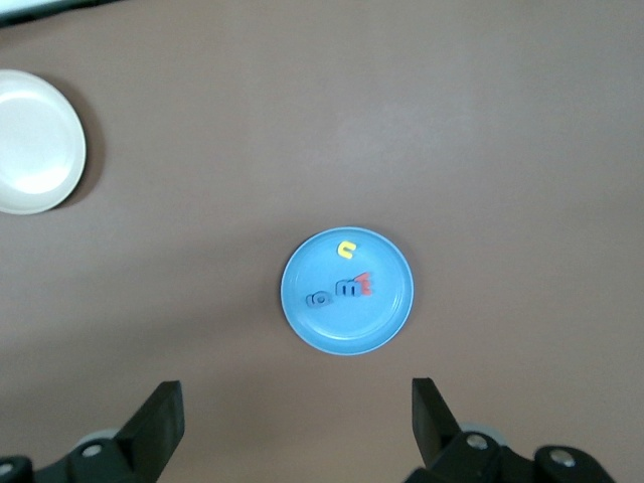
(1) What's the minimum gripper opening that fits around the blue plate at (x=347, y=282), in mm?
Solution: 198 millimetres
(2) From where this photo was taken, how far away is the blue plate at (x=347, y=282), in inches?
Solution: 23.6 inches
